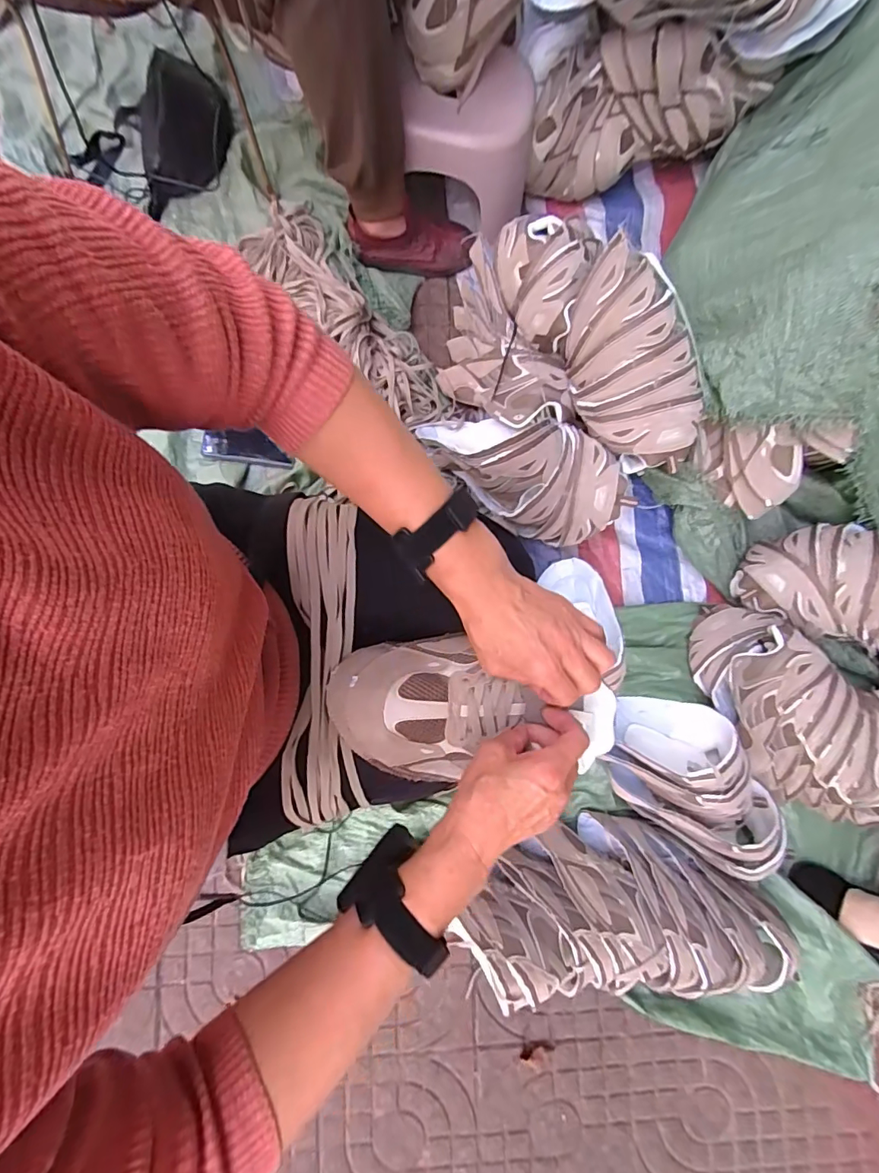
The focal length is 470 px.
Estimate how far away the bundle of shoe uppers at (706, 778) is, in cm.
74.7
